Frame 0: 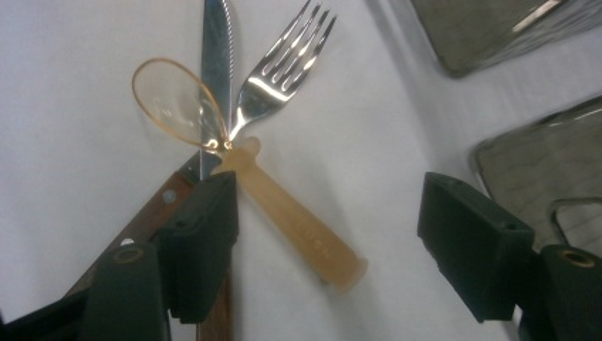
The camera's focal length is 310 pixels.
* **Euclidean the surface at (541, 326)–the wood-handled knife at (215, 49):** 6.4 in
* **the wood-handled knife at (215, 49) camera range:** 6.2 in
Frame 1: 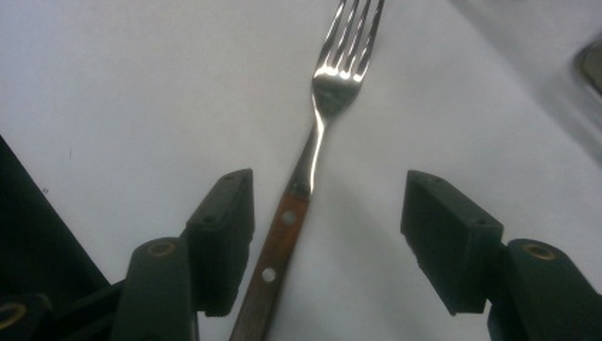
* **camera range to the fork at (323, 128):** 5.9 in
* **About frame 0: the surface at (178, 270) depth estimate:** 2.7 in
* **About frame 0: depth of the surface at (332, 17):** 6.7 in
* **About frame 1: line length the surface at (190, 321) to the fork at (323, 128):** 4.5 in
